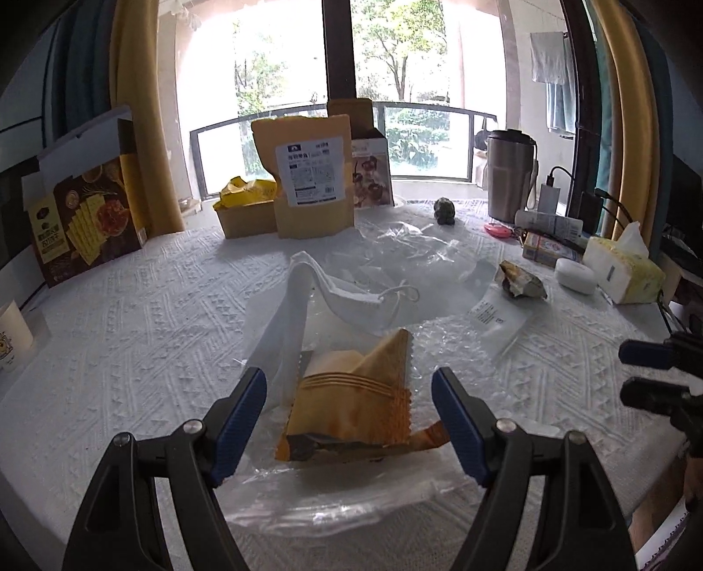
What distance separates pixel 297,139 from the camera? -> 32.4 cm
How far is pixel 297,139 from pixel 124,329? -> 33.5 cm
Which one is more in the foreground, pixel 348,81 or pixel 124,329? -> pixel 124,329
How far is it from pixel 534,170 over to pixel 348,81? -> 46.7 cm
